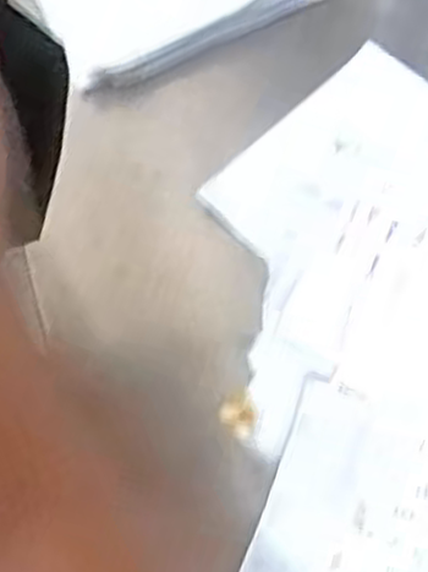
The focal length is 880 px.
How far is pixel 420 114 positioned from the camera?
1.545 ft

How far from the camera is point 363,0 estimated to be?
54.3cm

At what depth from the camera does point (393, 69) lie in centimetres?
48.3

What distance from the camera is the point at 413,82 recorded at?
1.555 feet

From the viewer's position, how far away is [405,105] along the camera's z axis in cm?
47.7
